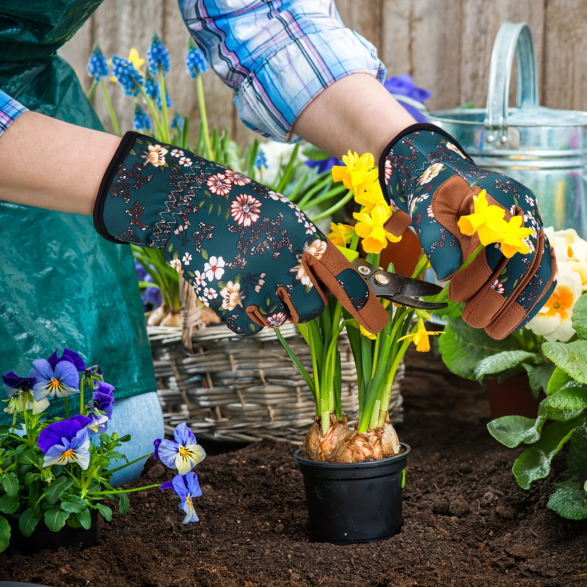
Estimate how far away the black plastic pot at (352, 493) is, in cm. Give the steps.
Endpoints: (294, 453), (410, 453)
Actual size ≈ 10.6 cm
Apparent size = 410 − 294 = 116 px
Focal length ≈ 1610 px
Distance from the camera = focal length × actual size ÷ apparent size = 1610 × 10.6 ÷ 116 = 147.1 cm
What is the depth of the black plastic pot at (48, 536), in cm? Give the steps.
Endpoints: (10, 534), (97, 529)
Actual size ≈ 7.9 cm
Apparent size = √((97 − 10)² + (534 − 529)²) = 87 px
Distance from the camera = focal length × actual size ÷ apparent size = 1610 × 7.9 ÷ 87 = 146.2 cm
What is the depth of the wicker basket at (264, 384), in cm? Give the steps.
Endpoints: (156, 385), (357, 384)
Actual size ≈ 22.6 cm
Apparent size = √((357 − 156)² + (385 − 384)²) = 201 px
Distance from the camera = focal length × actual size ÷ apparent size = 1610 × 22.6 ÷ 201 = 181.0 cm
